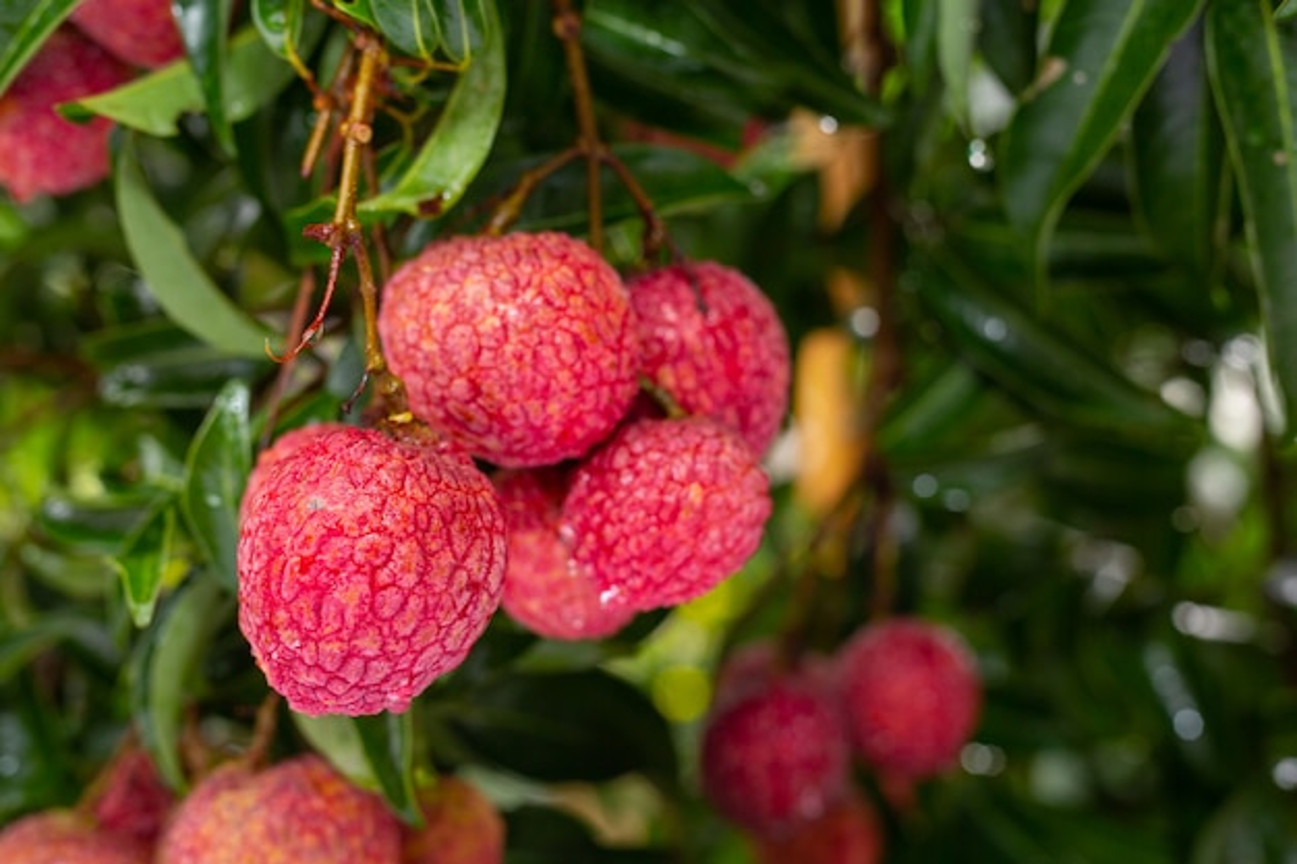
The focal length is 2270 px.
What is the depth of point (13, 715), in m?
0.39
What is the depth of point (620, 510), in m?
0.28
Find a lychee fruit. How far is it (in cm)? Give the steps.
Position in the image: (365, 568)
Endpoints: (318, 713), (405, 442)
Size in pixels = √((405 - 318)² + (713 - 442)²) = 285 px
Real size ≈ 3.3 cm
Depth = focal length · real size / size in pixels = 2270 · 3.3 / 285 = 26.3 cm
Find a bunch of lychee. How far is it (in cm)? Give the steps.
Position in the image: (512, 469)
Endpoints: (247, 635), (769, 307)
Size in pixels = √((769 - 247)² + (635 - 307)²) = 616 px
Real size ≈ 7.6 cm
Depth = focal length · real size / size in pixels = 2270 · 7.6 / 616 = 28.0 cm
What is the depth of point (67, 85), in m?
0.34
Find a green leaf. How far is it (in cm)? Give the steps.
Position in the image: (179, 268)
Endpoints: (117, 162), (239, 355)
Size in pixels = √((239 - 117)² + (355 - 162)²) = 228 px
Real size ≈ 3.4 cm
Depth = focal length · real size / size in pixels = 2270 · 3.4 / 228 = 33.9 cm
